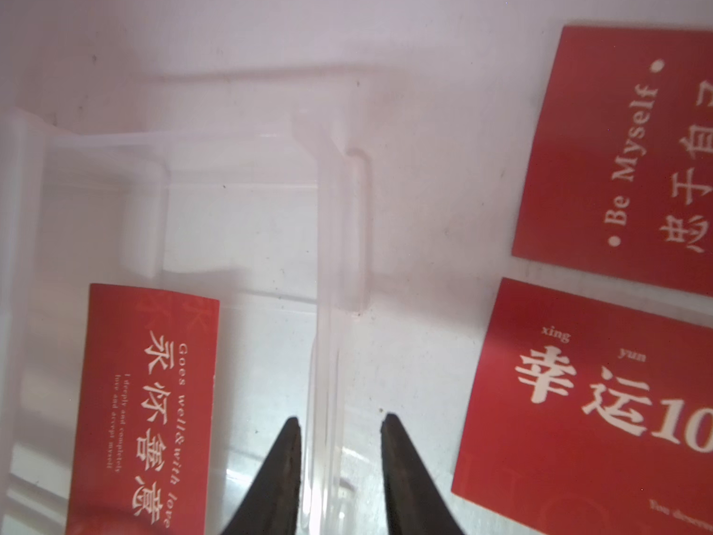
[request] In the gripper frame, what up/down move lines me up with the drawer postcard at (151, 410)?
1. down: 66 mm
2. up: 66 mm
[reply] 1. down: 66 mm
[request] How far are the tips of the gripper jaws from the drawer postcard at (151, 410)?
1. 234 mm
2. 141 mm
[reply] 2. 141 mm
